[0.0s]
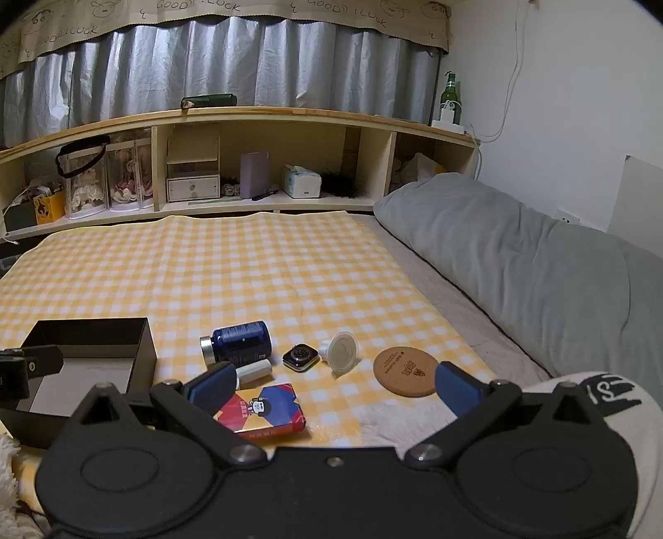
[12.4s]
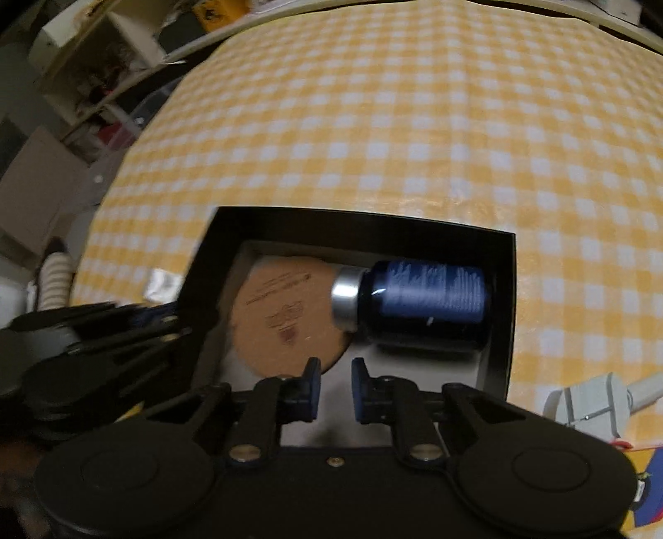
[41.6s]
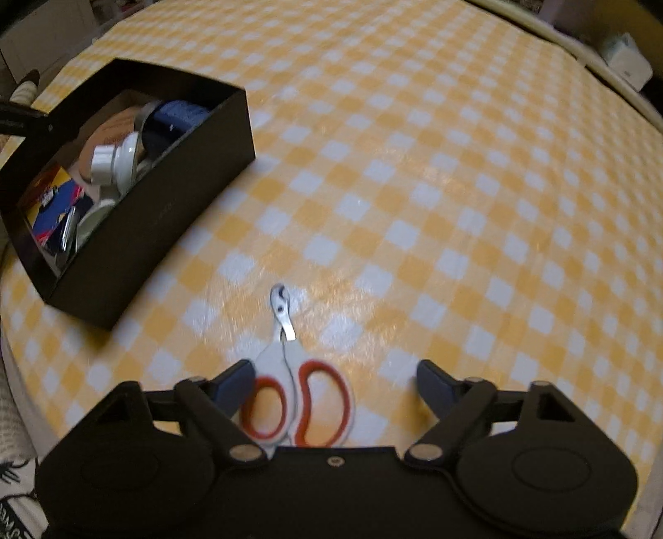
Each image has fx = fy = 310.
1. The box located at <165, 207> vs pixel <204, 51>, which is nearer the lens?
the box located at <165, 207>
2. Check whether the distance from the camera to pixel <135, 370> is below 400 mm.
yes
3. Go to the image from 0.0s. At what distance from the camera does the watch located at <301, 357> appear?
416 mm
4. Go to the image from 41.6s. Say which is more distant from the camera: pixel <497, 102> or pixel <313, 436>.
pixel <497, 102>
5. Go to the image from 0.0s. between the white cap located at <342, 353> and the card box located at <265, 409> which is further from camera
the white cap
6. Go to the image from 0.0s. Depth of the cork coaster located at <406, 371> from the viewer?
404 mm
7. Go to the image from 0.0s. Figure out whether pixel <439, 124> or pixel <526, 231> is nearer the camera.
pixel <526, 231>
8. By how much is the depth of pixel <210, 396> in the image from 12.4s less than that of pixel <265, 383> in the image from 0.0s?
295 mm
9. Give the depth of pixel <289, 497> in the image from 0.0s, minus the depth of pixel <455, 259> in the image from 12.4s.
-141 mm
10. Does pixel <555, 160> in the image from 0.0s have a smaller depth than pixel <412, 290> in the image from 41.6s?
no
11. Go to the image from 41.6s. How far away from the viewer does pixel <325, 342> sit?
177 mm
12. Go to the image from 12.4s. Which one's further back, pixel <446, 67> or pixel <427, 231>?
pixel <446, 67>
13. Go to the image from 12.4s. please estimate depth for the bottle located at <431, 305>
161 mm
